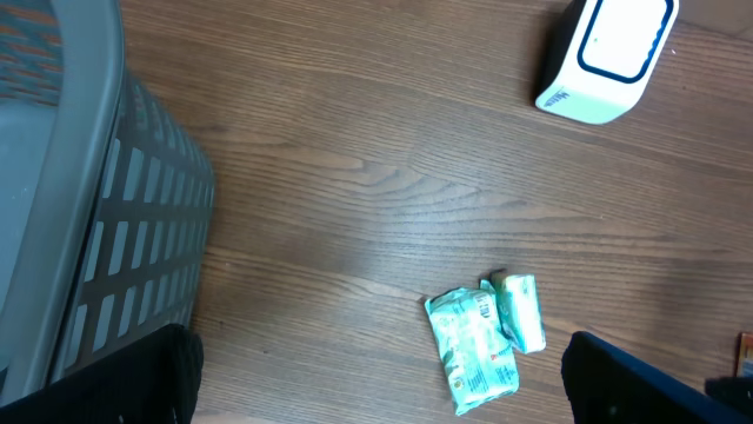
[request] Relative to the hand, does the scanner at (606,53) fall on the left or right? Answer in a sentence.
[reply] The lateral correction needed for the scanner at (606,53) is to the right.
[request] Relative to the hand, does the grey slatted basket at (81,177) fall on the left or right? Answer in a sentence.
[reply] The lateral correction needed for the grey slatted basket at (81,177) is to the left.
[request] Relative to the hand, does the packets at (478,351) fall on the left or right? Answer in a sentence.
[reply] The lateral correction needed for the packets at (478,351) is to the right.
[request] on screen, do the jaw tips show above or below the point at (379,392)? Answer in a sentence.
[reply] The jaw tips appear above the point at (379,392) in the photo.
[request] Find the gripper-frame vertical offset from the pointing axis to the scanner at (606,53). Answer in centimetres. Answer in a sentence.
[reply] For the arm to point straight at the scanner at (606,53), its up/down shift in the gripper frame is 5.0 cm up.
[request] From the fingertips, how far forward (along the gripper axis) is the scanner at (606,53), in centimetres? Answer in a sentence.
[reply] Along the gripper's pointing direction, the scanner at (606,53) lies ahead of the fingertips by 32.6 cm.
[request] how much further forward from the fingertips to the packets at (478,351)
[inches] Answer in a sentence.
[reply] The forward distance from the fingertips along the gripper's axis to the packets at (478,351) is 8.4 in.
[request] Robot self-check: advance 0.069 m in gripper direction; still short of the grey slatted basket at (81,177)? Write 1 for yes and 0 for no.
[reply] 0
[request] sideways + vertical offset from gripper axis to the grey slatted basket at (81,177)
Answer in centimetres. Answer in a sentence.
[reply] The sideways and vertical offset from the gripper's axis to the grey slatted basket at (81,177) is 10.4 cm left and 2.5 cm up.
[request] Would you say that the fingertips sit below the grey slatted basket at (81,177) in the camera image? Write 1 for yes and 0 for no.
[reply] 1.
